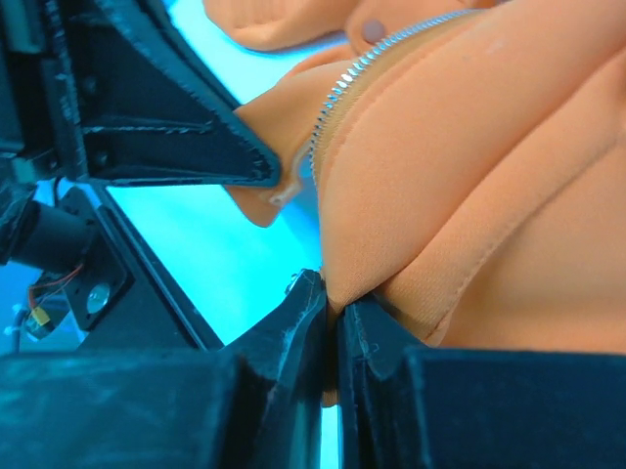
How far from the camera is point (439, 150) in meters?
0.110

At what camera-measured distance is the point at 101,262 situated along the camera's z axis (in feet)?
1.420

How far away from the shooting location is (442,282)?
0.109m

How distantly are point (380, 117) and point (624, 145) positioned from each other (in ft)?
0.217

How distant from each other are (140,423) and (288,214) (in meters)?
0.314

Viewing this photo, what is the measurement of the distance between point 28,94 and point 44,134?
1.6 cm

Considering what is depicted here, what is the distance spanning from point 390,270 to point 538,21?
0.077 metres

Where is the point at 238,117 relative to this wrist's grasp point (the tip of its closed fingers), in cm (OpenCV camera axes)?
(-3.9, -6.9, 3.6)

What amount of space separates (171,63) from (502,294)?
15.0 cm

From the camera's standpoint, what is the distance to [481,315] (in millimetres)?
125

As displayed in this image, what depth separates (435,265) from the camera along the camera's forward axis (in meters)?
0.109

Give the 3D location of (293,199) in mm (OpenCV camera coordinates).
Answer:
(-15, -28, 345)

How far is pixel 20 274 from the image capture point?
52.0cm

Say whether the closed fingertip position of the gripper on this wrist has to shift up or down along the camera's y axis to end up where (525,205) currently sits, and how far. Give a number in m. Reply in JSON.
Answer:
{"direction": "up", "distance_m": 0.025}

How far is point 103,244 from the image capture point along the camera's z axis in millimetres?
441

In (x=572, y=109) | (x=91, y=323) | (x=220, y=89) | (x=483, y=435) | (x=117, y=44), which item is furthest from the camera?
(x=91, y=323)

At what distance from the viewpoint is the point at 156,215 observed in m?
0.433

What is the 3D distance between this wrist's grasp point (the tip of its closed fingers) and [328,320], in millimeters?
36

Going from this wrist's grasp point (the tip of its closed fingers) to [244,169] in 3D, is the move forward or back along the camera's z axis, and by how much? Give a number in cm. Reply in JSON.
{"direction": "forward", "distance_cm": 4.3}

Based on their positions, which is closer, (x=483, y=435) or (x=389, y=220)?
(x=483, y=435)

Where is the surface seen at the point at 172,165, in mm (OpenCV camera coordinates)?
(-62, -31, 192)

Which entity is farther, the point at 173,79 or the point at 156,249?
the point at 156,249

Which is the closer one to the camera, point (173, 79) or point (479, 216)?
point (479, 216)

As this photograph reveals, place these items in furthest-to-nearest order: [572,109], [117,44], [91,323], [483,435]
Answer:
1. [91,323]
2. [117,44]
3. [572,109]
4. [483,435]

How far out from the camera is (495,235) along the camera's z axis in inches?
4.20

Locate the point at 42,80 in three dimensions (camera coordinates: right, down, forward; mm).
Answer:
(-102, -58, 165)

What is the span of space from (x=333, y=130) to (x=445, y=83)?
0.033 metres
